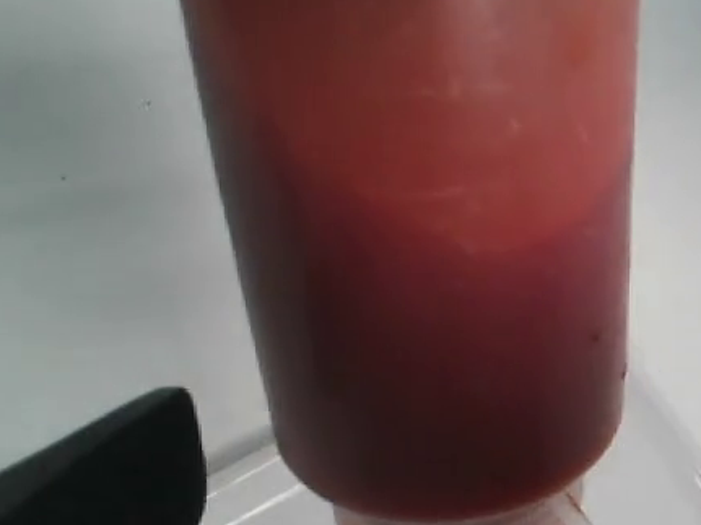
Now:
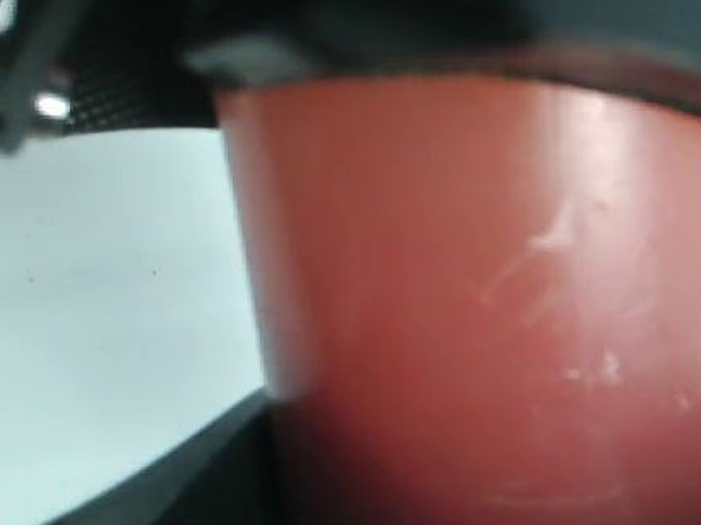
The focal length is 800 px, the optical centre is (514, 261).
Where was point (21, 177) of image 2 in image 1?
out of view
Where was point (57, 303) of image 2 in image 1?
out of view
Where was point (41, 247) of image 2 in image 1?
out of view
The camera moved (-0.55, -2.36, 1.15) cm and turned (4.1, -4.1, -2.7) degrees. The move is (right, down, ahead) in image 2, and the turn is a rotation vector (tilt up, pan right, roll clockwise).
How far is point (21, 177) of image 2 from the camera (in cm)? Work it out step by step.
Same point in image 1: out of view, so can't triangulate
Estimated depth ~ 33.9 cm
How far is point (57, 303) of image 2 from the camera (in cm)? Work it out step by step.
Same point in image 1: out of view, so can't triangulate
Estimated depth ~ 31.8 cm
